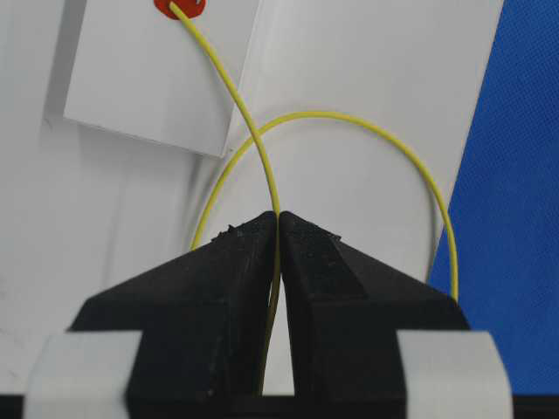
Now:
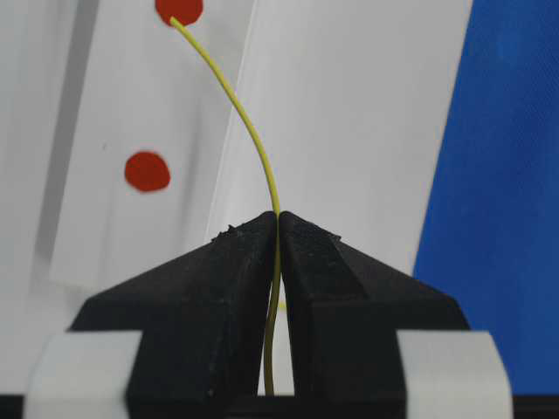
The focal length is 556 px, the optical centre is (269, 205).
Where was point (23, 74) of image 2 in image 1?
out of view
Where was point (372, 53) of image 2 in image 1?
out of view
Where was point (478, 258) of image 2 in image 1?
[536, 133]
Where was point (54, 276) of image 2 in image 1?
[69, 114]
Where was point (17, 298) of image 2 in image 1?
[25, 149]
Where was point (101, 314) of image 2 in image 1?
on the gripper
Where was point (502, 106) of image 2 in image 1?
out of view
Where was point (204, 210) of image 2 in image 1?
[242, 44]
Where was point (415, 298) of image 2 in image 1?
on the gripper
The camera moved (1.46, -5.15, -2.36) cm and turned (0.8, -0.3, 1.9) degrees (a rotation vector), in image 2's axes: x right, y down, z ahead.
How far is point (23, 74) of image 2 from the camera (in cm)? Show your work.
Match in image 1: out of view, so can't triangulate
Depth by eye ~ 21.3 cm
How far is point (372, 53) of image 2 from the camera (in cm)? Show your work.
Match in image 1: out of view, so can't triangulate
Depth by eye ~ 22.2 cm
